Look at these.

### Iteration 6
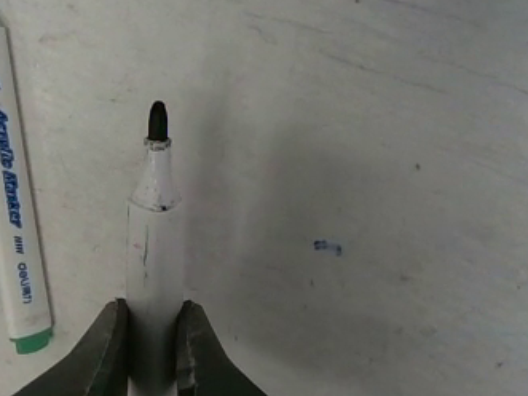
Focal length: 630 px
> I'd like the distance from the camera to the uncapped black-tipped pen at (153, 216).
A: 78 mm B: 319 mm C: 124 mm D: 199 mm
C
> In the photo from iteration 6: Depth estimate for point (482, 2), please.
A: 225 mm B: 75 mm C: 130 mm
C

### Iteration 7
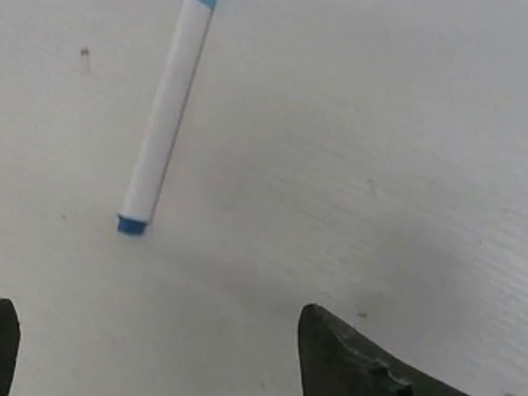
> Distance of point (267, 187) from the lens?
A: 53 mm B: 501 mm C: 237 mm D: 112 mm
C
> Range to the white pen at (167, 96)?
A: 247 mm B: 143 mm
A
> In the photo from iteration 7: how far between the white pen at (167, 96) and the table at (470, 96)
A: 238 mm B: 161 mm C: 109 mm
C
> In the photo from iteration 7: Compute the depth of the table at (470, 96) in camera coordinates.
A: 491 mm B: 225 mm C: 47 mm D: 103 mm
B

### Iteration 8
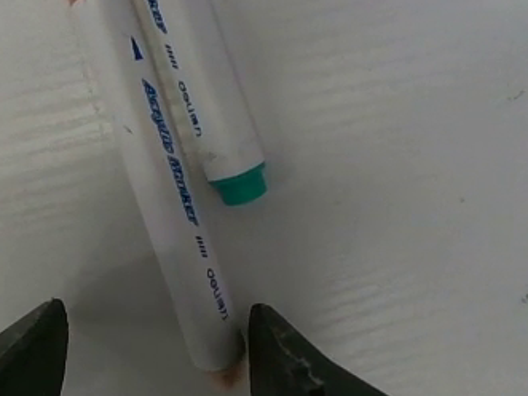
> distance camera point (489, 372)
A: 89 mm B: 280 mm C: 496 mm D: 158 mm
D
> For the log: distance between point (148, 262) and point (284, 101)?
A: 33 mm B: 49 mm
B
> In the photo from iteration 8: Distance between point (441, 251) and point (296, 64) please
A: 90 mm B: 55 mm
B

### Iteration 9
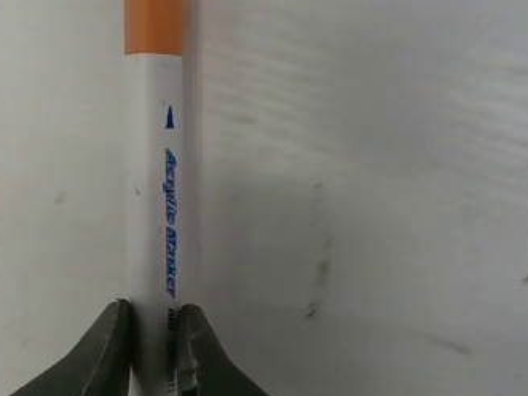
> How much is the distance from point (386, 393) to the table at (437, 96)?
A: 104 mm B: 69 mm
B

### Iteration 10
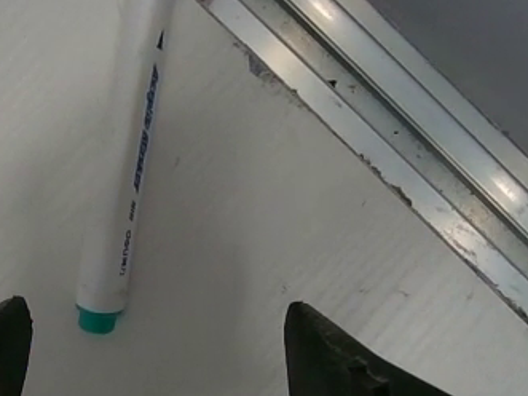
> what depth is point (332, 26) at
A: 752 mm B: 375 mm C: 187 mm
C
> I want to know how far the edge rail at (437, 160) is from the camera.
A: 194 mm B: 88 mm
A
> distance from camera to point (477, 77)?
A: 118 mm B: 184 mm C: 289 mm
B
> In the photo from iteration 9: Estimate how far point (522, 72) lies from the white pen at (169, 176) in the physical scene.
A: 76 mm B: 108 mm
A
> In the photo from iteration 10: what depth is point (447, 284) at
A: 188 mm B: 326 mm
A
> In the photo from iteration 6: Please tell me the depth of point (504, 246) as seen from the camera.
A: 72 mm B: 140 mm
B
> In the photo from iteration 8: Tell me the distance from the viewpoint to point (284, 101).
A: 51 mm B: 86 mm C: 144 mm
C
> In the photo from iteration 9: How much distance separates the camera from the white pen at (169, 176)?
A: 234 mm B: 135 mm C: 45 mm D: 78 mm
B
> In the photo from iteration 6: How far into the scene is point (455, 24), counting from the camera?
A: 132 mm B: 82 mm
A
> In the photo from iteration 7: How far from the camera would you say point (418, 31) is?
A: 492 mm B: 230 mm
B
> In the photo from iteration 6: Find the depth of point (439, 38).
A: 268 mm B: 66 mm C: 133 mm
C
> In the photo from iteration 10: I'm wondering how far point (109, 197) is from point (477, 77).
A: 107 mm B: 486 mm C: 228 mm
A
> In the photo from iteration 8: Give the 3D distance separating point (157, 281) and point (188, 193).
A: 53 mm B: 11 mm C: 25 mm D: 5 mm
C
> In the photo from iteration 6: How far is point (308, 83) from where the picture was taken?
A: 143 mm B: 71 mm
A
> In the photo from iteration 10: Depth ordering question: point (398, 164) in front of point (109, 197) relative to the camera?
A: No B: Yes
A
